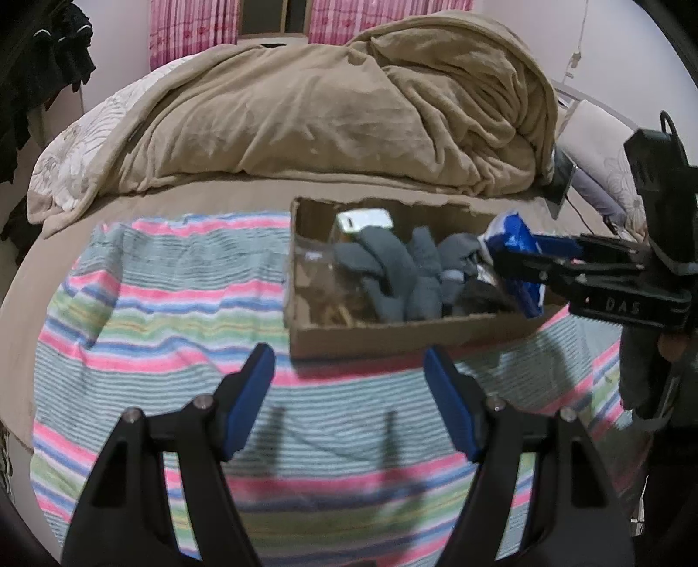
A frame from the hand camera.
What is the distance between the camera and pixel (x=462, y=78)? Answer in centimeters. That's 36.4 centimeters.
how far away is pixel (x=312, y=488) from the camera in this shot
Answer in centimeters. Approximately 14.3 centimeters.
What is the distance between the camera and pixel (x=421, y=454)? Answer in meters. Roughly 0.168 meters from the viewpoint.
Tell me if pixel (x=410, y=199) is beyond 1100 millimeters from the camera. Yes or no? No
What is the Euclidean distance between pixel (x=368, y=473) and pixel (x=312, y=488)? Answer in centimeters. It comes to 4.3 centimeters.
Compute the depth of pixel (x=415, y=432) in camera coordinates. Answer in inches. Close to 6.8 inches.
